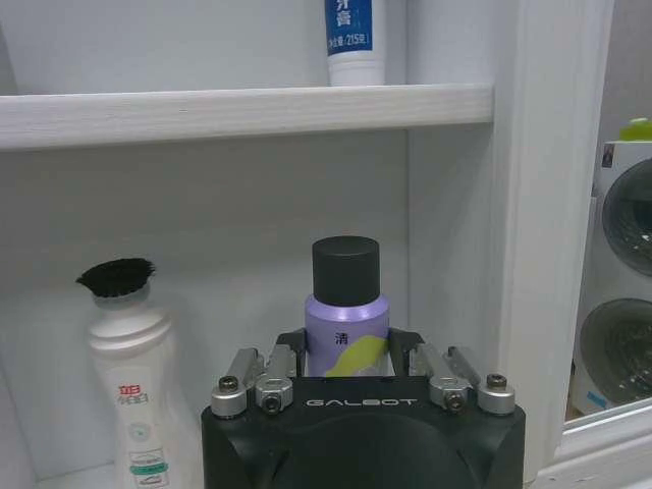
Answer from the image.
Question: Find the depth of the blue-printed tube at <357, 40>. Use metres. Number only.
Answer: 0.218

Question: Determine whether the spot at pixel <113, 176> is located at a distance greater than 0.46m from the camera. True or false?
Answer: False.

Question: For the log: distance between the blue-printed tube at <357, 40> and the spot at pixel <113, 176> (metres)? Number only.
Answer: 0.157

Question: Less than 0.4m from the camera: is that where the spot at pixel <266, 53> is? True or false?
Answer: True.

